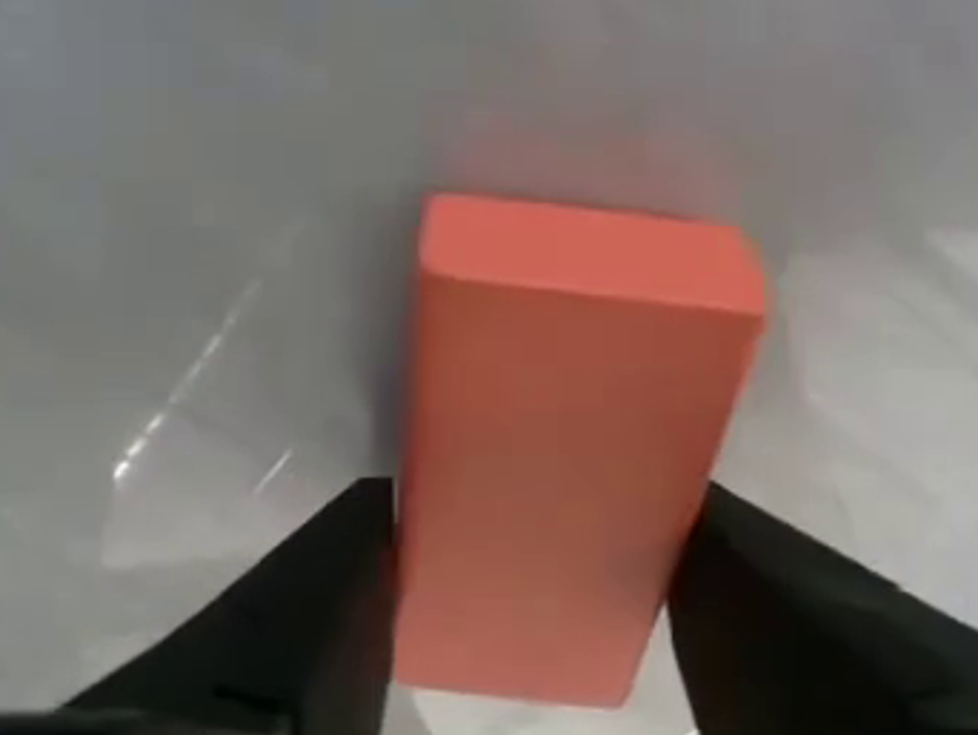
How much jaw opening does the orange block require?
28 millimeters

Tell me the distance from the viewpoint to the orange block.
77 millimeters

